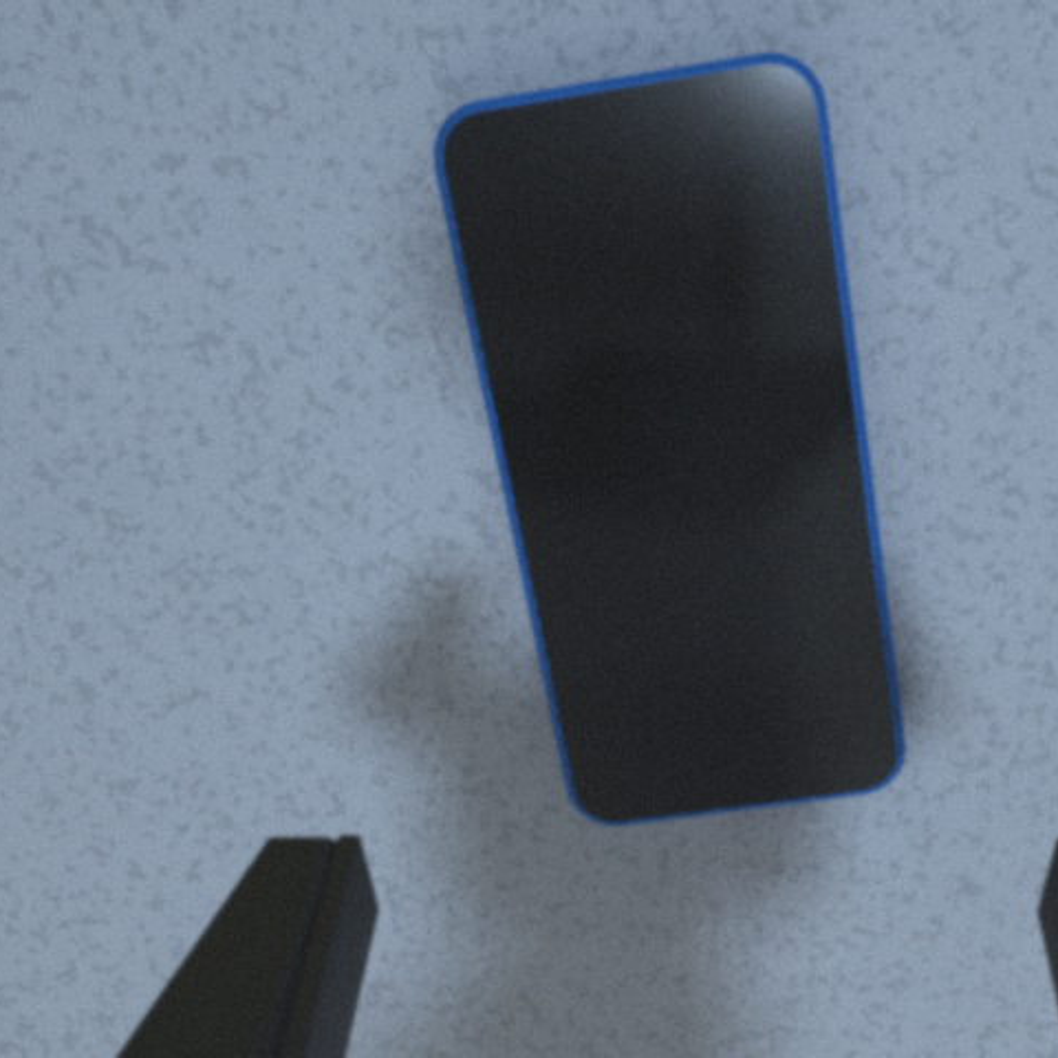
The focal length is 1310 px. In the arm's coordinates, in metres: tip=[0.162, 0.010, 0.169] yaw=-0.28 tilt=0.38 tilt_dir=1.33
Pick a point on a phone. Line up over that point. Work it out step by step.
Phone: at (679, 433)
Spot straight below the gripper: (722, 493)
Offset right in the picture ≈ -0.007 m
Offset up in the picture ≈ 0.011 m
Picture right, in the arm's axes = (cos(yaw), sin(yaw)) = (cos(-0.28), sin(-0.28)) = (0.961, -0.276)
Picture up, in the arm's axes = (-sin(yaw), cos(yaw)) = (0.276, 0.961)
Move = offset right × picture right + offset up × picture up = -0.007 × (0.961, -0.276) + 0.011 × (0.276, 0.961) = (-0.004, 0.013) m
Target = tip + move = (0.162, 0.010) + (-0.004, 0.013) = (0.158, 0.023) m
Length of the move = √((-0.004)² + 0.013²) = 0.014 m
Lined up to begin with (within 0.02 m)? 0.014 < 0.02, so yes
